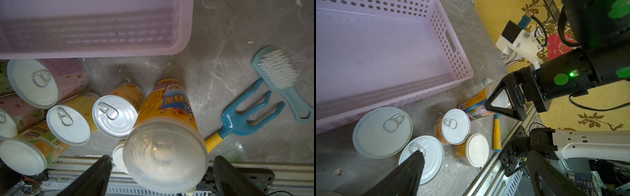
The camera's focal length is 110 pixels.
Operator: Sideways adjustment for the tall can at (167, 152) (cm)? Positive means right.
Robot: 0.4
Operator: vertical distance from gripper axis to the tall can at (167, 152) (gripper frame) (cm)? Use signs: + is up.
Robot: 1.9
